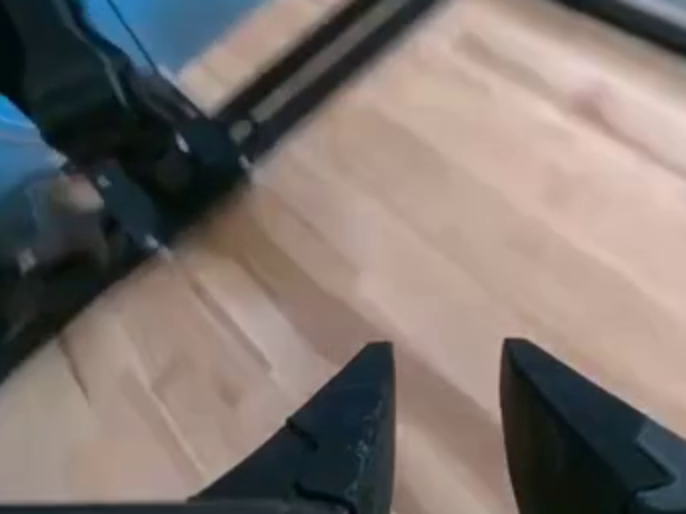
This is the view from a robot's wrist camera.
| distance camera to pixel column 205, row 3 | 243.3 cm |
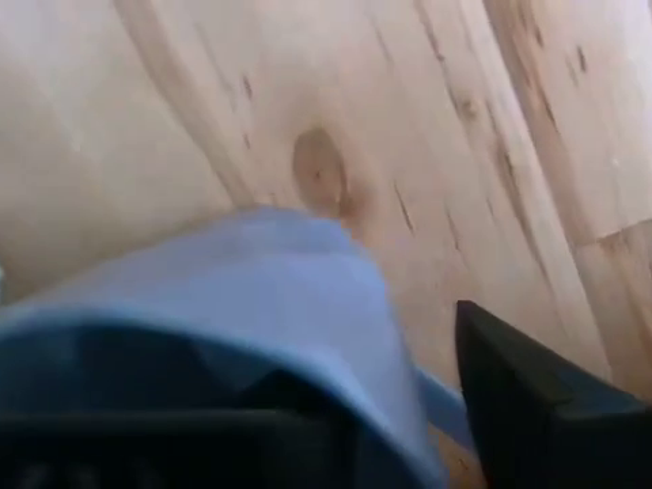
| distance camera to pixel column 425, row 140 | 13.8 cm |
